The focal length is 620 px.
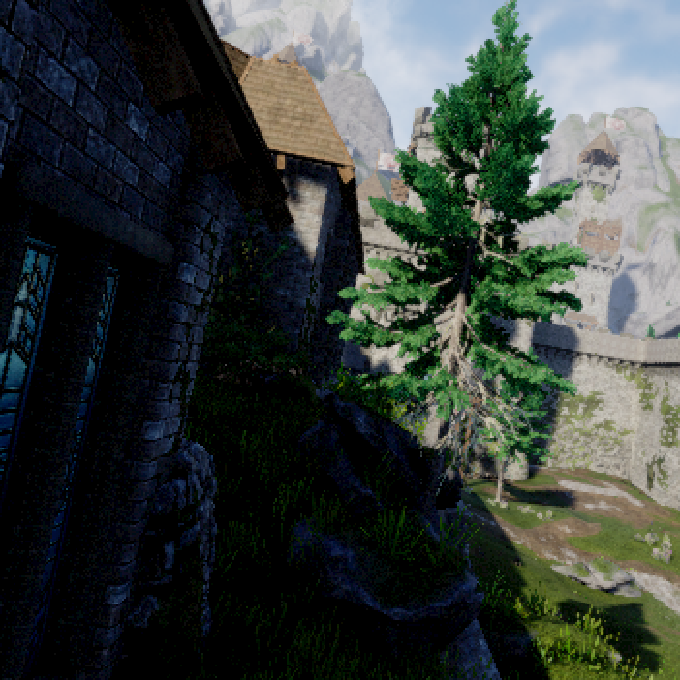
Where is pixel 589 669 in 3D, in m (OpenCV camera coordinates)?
(5.06, 6.62, 11.85)

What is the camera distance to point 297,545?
9573 mm

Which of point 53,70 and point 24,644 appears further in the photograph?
point 24,644

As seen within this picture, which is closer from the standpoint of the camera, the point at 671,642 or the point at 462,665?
the point at 462,665

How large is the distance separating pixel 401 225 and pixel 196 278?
6475mm

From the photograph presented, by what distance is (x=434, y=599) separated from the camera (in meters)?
8.10

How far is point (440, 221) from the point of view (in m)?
11.0

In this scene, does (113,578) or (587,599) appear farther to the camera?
(587,599)

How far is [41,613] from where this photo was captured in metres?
5.32

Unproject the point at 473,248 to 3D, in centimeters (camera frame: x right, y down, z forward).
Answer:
(268, -180, 1186)

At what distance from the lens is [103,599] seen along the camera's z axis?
603cm

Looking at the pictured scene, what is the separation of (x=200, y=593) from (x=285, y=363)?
240 inches

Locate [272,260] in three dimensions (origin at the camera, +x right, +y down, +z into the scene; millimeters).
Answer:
(-1594, -2060, 16403)

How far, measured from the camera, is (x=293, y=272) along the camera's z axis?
54.9 ft

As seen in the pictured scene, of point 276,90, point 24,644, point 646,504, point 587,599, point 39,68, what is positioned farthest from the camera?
point 646,504

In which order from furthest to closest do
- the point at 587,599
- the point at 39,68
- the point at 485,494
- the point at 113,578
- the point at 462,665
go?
the point at 485,494
the point at 587,599
the point at 462,665
the point at 113,578
the point at 39,68

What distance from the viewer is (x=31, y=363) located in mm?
4460

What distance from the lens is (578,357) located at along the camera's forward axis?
2614 inches

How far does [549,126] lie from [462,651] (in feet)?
30.0

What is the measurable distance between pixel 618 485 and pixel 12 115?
2564 inches

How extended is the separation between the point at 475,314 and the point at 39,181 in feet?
29.7

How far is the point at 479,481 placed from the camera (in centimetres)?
4957

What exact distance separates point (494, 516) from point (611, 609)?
1246 centimetres
